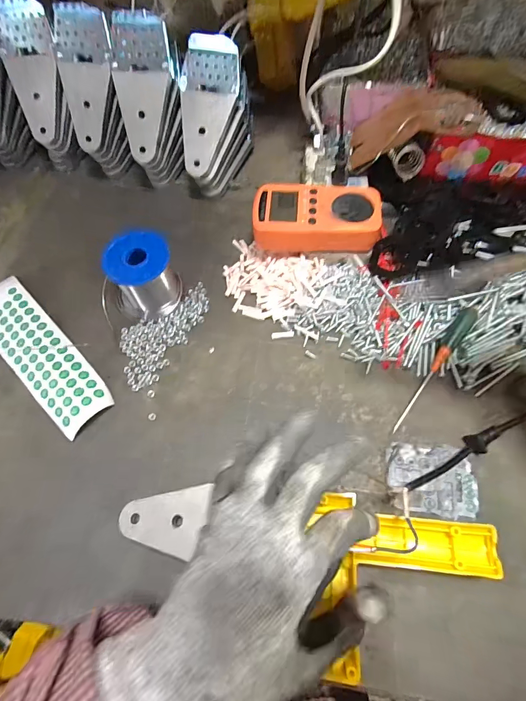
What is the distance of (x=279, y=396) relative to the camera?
35.7 centimetres

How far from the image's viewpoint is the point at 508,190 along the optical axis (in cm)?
42.2

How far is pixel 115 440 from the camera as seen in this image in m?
0.346

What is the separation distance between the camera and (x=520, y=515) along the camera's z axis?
1.007 ft

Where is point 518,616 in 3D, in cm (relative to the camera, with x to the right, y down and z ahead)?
(19.1, 19.8, 27.6)

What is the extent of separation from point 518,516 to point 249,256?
14.02 inches

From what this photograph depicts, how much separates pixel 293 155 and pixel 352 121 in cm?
8.7

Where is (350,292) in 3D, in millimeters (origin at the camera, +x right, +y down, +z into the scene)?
(94, -63, 393)

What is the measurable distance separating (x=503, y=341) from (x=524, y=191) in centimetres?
19.4

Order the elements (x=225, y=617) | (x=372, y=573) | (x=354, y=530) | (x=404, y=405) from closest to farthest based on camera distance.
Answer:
(x=225, y=617) → (x=354, y=530) → (x=372, y=573) → (x=404, y=405)

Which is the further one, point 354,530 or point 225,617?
point 354,530

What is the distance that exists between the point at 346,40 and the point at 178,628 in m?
0.625

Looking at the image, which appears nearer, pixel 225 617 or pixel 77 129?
pixel 225 617

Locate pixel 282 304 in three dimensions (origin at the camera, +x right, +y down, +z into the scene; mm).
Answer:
(21, -49, 391)

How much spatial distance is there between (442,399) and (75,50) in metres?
0.557

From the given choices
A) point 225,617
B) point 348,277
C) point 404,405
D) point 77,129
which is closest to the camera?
point 225,617

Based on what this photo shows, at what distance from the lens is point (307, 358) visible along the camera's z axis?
0.372m

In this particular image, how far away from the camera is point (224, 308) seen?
0.400 metres

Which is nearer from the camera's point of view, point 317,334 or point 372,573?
point 372,573

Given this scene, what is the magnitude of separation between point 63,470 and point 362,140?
0.478 meters

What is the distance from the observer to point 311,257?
39.8 cm

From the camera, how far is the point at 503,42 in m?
0.472

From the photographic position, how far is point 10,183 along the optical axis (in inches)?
19.88
